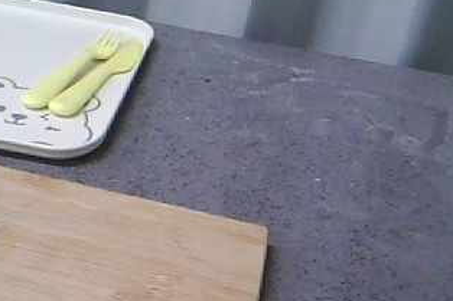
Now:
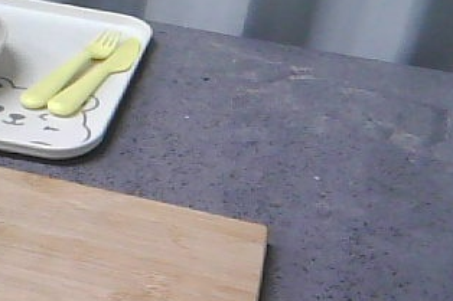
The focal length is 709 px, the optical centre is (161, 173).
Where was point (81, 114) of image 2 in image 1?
[83, 114]
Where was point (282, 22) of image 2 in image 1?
[283, 24]
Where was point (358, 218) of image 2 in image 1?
[358, 220]
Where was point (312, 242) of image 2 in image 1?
[312, 244]
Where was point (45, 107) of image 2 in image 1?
[47, 107]
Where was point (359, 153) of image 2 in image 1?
[360, 155]
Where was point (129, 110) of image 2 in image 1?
[130, 111]
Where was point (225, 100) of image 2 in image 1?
[227, 101]
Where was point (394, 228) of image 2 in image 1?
[394, 230]
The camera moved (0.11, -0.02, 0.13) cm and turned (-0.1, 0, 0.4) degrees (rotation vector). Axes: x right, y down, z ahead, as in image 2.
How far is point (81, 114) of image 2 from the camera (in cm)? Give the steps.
In image 1: (83, 114)
Lens distortion: small
Corrected for the turn = (83, 114) rotated by (0.1, 0, -0.4) degrees = (83, 113)
Disparity in x = 83 - 81 = 2 px, too small to triangulate
Estimated depth: about 53.7 cm
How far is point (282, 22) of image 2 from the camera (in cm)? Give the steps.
In image 1: (283, 24)
Lens distortion: small
Corrected for the turn = (283, 24) rotated by (0.1, 0, -0.4) degrees = (282, 22)
Disparity in x = 282 - 282 = 0 px, too small to triangulate
Estimated depth: about 73.4 cm
